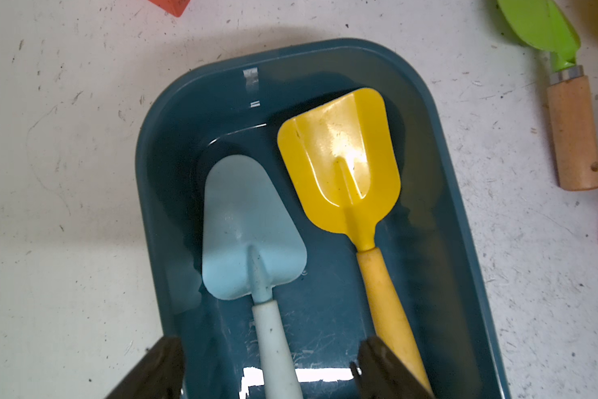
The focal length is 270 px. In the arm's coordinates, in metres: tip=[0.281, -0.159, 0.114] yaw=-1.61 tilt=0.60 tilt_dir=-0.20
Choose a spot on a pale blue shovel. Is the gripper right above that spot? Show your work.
Pale blue shovel: at (249, 228)
Spot straight below the gripper: (257, 293)
Offset right in the image ~ -0.006 m
Offset up in the image ~ 0.041 m
Image right, in the arm's axes = (cos(yaw), sin(yaw)) = (cos(-1.61), sin(-1.61)) = (-0.039, -0.999)
Image up, in the arm's axes = (-sin(yaw), cos(yaw)) = (0.999, -0.039)
Move = offset right * image right + offset up * image up = -0.006 * (-0.039, -0.999) + 0.041 * (0.999, -0.039) = (0.041, 0.004) m
Goal = tip + move = (0.281, -0.159) + (0.041, 0.004) = (0.322, -0.155) m
Distance to move = sqrt(0.041**2 + 0.004**2) = 0.041 m
Lined up (within 0.02 m)? 0.041 >= 0.02, so no
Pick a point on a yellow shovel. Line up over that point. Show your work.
Yellow shovel: at (341, 157)
Spot straight below the gripper: (257, 293)
Offset right in the image ~ 0.057 m
Offset up in the image ~ 0.085 m
Image right, in the arm's axes = (cos(yaw), sin(yaw)) = (cos(-1.61), sin(-1.61)) = (-0.039, -0.999)
Image up, in the arm's axes = (-sin(yaw), cos(yaw)) = (0.999, -0.039)
Move = offset right * image right + offset up * image up = 0.057 * (-0.039, -0.999) + 0.085 * (0.999, -0.039) = (0.083, -0.060) m
Goal = tip + move = (0.281, -0.159) + (0.083, -0.060) = (0.364, -0.219) m
Distance to move = sqrt(0.083**2 + (-0.060)**2) = 0.102 m
Lined up before the move (within 0.02 m)? 0.102 >= 0.02, so no
